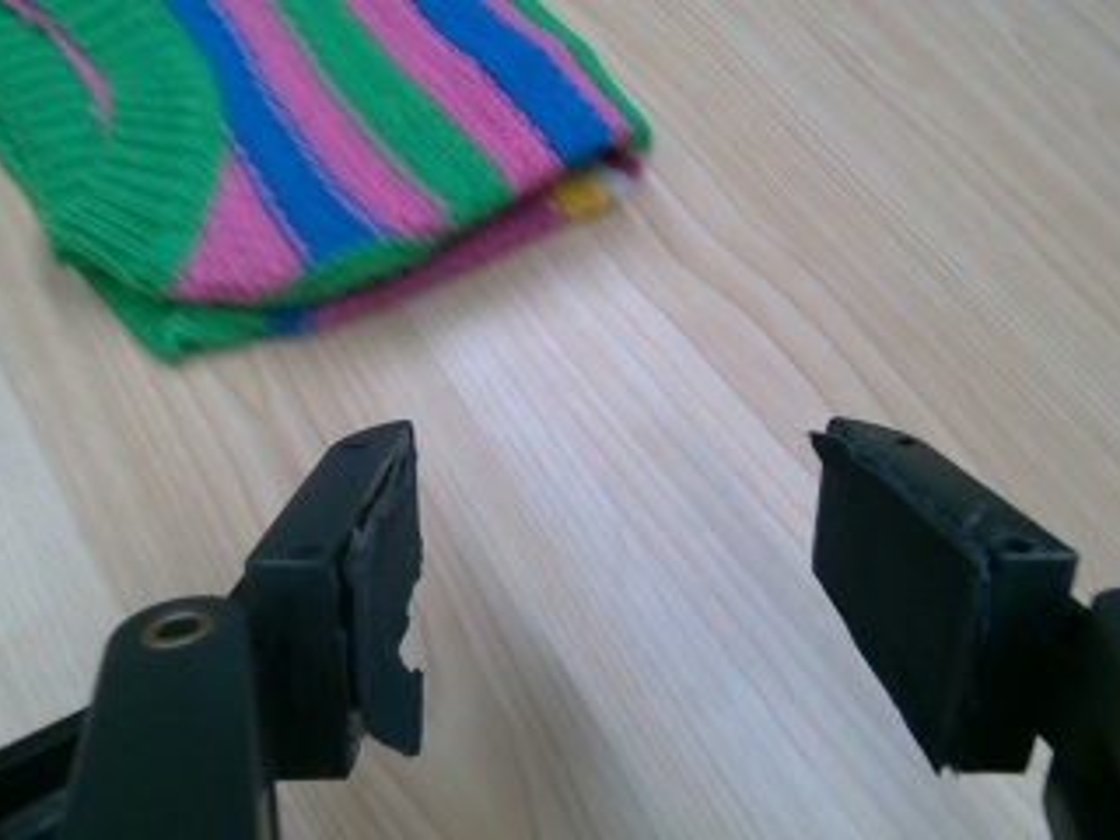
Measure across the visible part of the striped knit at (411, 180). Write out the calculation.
Physical span ≈ 14.3 cm
Opposite edges: (19, 180), (628, 180)
Span in pixels = 628 - 19 = 609 px
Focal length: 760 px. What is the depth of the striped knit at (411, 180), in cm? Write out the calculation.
Distance from the camera = focal length × physical span / span in pixels = 760 × 14.3 / 609 = 17.8 cm
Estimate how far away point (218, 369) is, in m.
0.16
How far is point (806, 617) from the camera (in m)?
0.16
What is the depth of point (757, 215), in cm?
20.9
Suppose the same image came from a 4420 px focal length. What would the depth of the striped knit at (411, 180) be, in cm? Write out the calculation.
Distance from the camera = focal length × physical span / span in pixels = 4420 × 14.3 / 609 = 103.8 cm
